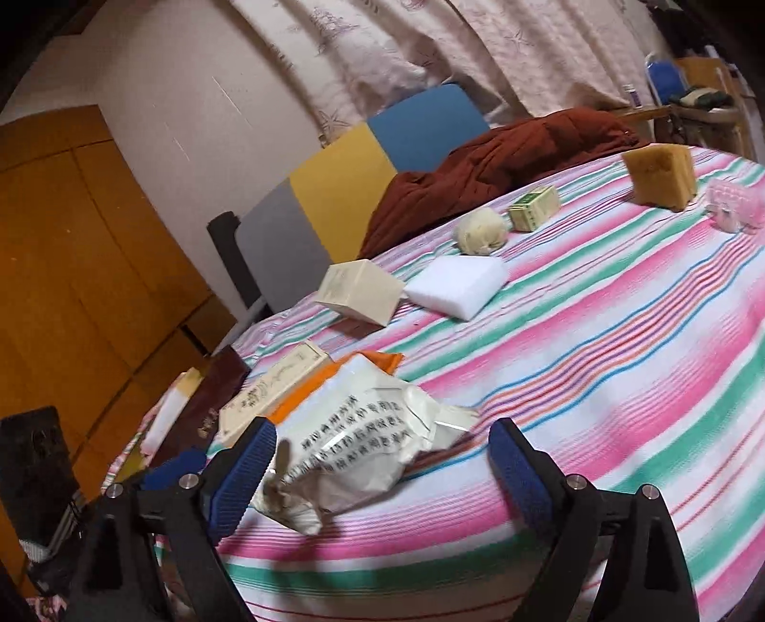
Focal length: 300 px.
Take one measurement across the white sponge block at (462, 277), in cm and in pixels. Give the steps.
Real span ≈ 6.6 cm
Endpoints: (431, 309), (484, 256)
Apparent span = √((484 − 431)² + (309 − 256)²) = 75 px
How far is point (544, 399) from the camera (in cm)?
12.7
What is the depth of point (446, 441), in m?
0.120
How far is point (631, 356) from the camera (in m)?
0.108
